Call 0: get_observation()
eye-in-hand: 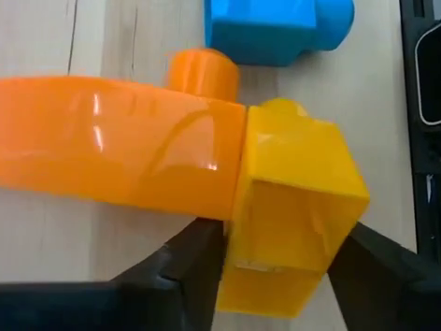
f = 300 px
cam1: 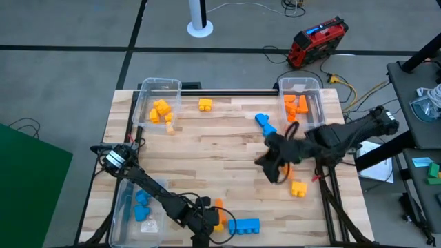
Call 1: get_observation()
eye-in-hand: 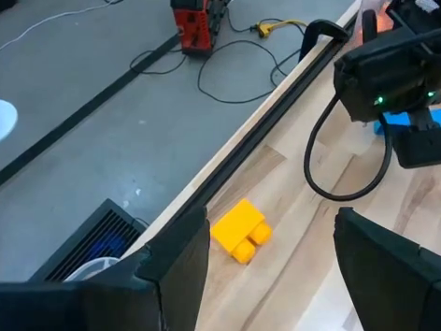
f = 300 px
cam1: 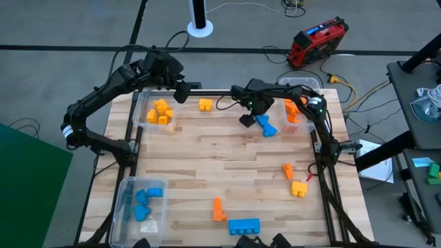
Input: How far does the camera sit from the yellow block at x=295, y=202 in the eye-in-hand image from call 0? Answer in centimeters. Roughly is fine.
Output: 7 centimeters.
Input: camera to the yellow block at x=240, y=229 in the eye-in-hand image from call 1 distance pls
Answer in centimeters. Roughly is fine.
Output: 38 centimeters.
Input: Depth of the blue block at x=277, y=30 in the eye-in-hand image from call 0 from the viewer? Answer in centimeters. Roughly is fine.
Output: 11 centimeters.
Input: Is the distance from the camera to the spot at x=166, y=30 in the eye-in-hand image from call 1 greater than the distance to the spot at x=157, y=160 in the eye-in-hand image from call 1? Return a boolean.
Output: True
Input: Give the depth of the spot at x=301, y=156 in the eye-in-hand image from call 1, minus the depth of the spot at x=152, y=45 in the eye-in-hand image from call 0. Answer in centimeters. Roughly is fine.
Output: 33 centimeters.
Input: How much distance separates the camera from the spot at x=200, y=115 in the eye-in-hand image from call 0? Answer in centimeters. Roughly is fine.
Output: 9 centimeters.
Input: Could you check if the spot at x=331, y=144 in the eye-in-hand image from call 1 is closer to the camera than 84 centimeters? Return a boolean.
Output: True
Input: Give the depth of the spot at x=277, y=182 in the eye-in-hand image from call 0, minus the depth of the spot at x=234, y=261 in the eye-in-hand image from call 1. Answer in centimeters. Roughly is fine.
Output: -32 centimeters.
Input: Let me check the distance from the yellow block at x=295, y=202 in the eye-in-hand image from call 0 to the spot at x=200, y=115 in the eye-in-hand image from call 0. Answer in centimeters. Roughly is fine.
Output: 4 centimeters.
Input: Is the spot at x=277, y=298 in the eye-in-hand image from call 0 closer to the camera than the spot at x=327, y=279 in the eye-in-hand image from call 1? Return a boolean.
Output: True
